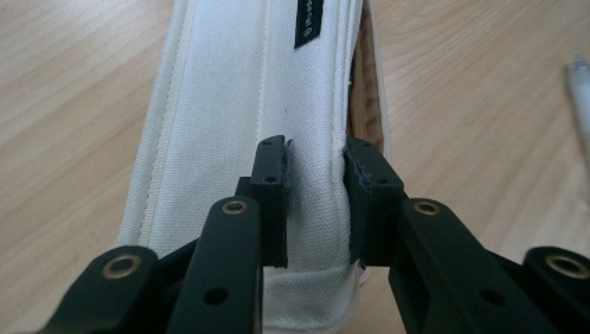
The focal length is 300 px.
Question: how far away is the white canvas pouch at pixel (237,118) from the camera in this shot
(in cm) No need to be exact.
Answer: About 16 cm.

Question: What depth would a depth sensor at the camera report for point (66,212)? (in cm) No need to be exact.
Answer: About 14 cm.

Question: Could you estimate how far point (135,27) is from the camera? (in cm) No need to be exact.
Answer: About 19 cm.

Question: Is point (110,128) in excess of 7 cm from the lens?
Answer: Yes.

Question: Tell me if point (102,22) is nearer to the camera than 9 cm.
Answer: No.

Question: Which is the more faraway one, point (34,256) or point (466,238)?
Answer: Point (34,256).

